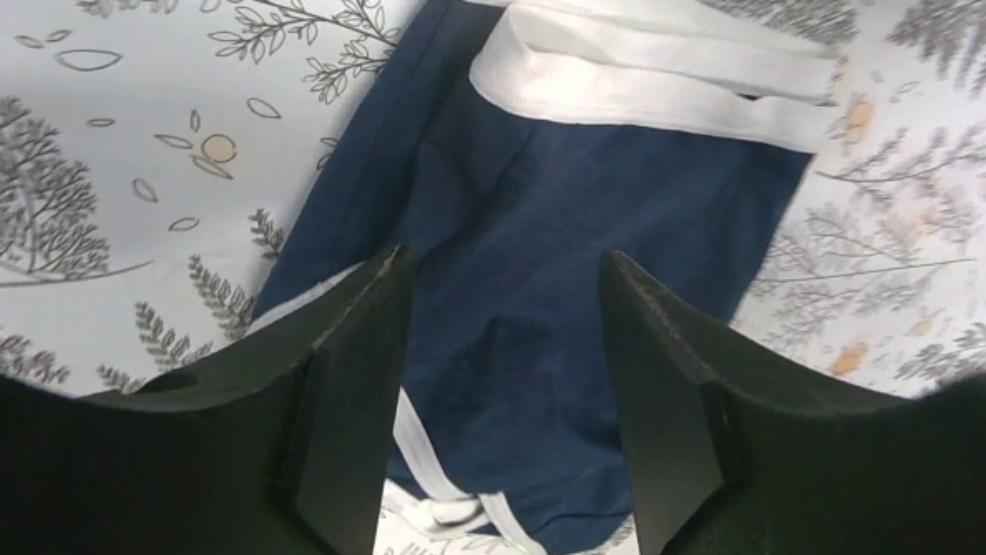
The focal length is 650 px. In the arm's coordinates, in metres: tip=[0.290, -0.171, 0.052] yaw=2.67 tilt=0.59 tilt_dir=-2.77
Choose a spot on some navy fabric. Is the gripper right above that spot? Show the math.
Navy fabric: pixel (507, 205)
Spot straight below the gripper: (462, 213)
Gap right in the picture ≈ 0.012 m
Gap up in the picture ≈ 0.001 m
Picture right, in the arm's axes = (cos(yaw), sin(yaw)) = (cos(2.67), sin(2.67)) = (-0.891, 0.454)
Picture up, in the arm's axes = (-sin(yaw), cos(yaw)) = (-0.454, -0.891)
Move = gap right · picture right + gap up · picture up = 0.012 · (-0.891, 0.454) + 0.001 · (-0.454, -0.891) = (-0.011, 0.005) m
Target = tip + move = (0.290, -0.171) + (-0.011, 0.005) = (0.279, -0.166) m
Length of the move = √((-0.011)² + 0.005²) = 0.012 m
Lined up (within 0.02 m)? 0.012 < 0.02, so yes
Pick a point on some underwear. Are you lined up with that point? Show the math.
Underwear: pixel (565, 112)
Spot straight below the gripper: (462, 213)
Gap right in the picture ≈ 0.024 m
Gap up in the picture ≈ 0.028 m
Picture right, in the arm's axes = (cos(yaw), sin(yaw)) = (cos(2.67), sin(2.67)) = (-0.891, 0.454)
Picture up, in the arm's axes = (-sin(yaw), cos(yaw)) = (-0.454, -0.891)
Move = gap right · picture right + gap up · picture up = 0.024 · (-0.891, 0.454) + 0.028 · (-0.454, -0.891) = (-0.034, -0.014) m
Target = tip + move = (0.290, -0.171) + (-0.034, -0.014) = (0.256, -0.185) m
Length of the move = √((-0.034)² + (-0.014)²) = 0.037 m
Lined up (within 0.02 m)? 0.037 ≥ 0.02, so no
